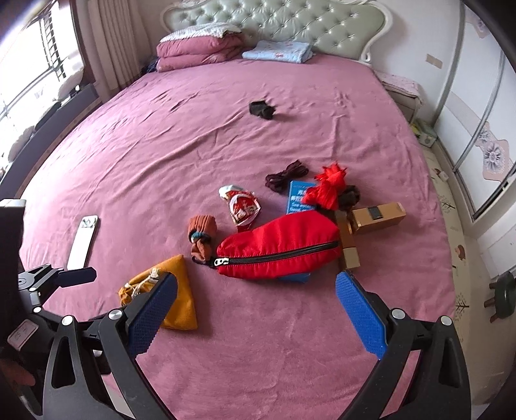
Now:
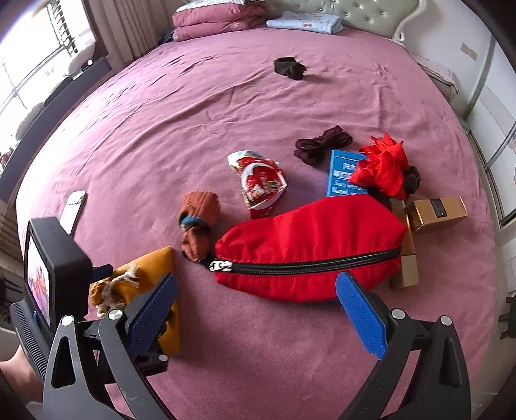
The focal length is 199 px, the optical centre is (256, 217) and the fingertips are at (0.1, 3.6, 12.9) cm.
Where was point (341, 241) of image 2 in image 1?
[295, 240]
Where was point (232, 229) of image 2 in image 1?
[226, 239]
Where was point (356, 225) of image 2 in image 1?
[304, 230]
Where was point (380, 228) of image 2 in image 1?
[320, 230]
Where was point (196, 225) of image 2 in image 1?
[202, 237]
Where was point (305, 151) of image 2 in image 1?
[273, 183]
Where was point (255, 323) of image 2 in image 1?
[247, 300]
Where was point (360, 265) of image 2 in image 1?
[308, 253]
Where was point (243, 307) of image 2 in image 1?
[237, 289]
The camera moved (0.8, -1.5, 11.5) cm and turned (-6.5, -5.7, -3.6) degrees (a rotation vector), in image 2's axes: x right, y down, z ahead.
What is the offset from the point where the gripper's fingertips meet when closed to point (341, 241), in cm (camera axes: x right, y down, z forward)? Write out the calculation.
Match in image 1: (295, 240)
Lens distortion: too large to triangulate
Estimated depth ≈ 16.4 cm
Right of the camera ≈ 7.5 cm
Down from the camera ≈ 2.2 cm
Offset = (right, down, depth) − fingertips = (7.5, 2.2, 16.4) − (0.1, 3.6, 12.9) = (7.4, -1.4, 3.5) cm
Is that point where the fingertips would close? no
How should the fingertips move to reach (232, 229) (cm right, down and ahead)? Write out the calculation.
Match in image 1: (226, 239)
Lens distortion: too large to triangulate
Estimated depth ≈ 20.3 cm
Right of the camera = (x − centre x) × depth / focal length = (232 − 256) × 20.3 / 199 = -2.4 cm
Down from the camera = (y − centre y) × depth / focal length = (229 − 217) × 20.3 / 199 = 1.2 cm
Offset = (right, down, depth) − fingertips = (-2.4, 1.2, 20.3) − (0.1, 3.6, 12.9) = (-2.5, -2.4, 7.4) cm
Is that point where the fingertips would close? no
